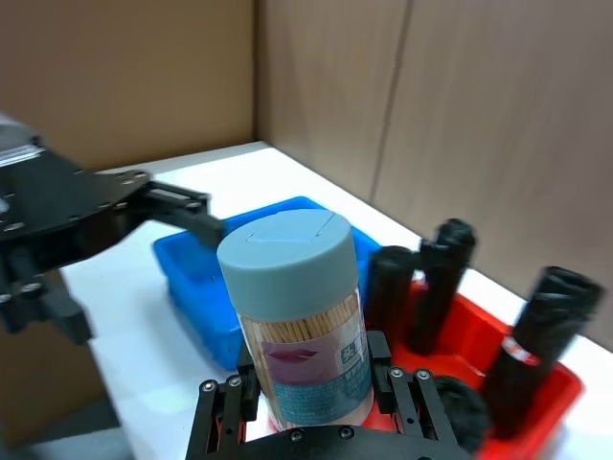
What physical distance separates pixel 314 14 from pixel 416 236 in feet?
1.413

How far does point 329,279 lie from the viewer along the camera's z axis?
0.378 ft

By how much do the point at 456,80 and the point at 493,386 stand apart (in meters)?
0.386

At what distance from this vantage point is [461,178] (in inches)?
21.50

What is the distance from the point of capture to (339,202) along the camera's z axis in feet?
2.336

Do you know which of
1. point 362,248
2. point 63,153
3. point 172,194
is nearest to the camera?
point 172,194

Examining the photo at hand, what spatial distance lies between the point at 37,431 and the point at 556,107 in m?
1.237

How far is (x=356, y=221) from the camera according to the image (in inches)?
25.95

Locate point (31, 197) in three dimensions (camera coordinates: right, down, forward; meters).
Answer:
(-0.140, -0.017, 0.191)

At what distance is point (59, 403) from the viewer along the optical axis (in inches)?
36.06

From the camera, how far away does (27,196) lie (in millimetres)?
191

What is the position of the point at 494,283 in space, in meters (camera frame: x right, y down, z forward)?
(0.279, 0.077, 0.551)

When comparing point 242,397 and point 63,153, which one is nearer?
point 242,397

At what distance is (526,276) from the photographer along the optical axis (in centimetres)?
51.2

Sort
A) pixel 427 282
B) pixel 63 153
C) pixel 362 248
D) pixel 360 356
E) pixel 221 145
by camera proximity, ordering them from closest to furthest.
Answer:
pixel 360 356 → pixel 427 282 → pixel 362 248 → pixel 63 153 → pixel 221 145

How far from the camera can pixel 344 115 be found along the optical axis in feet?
2.259

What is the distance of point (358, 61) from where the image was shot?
0.626 m

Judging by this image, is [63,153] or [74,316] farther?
[63,153]

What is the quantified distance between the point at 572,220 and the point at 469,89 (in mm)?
209

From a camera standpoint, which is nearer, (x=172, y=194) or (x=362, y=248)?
(x=172, y=194)

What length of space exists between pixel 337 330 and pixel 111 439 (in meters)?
1.048

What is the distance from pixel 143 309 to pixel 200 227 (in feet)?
0.934

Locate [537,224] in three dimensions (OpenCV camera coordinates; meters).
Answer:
(0.299, -0.007, 0.481)
